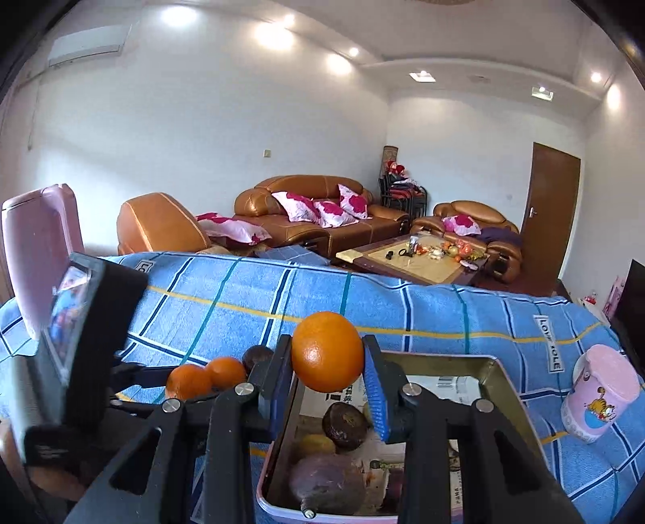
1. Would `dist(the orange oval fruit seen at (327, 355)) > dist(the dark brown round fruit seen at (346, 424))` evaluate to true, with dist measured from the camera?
no
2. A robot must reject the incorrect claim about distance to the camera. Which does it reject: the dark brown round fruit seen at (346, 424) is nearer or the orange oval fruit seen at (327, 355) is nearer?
the dark brown round fruit is nearer
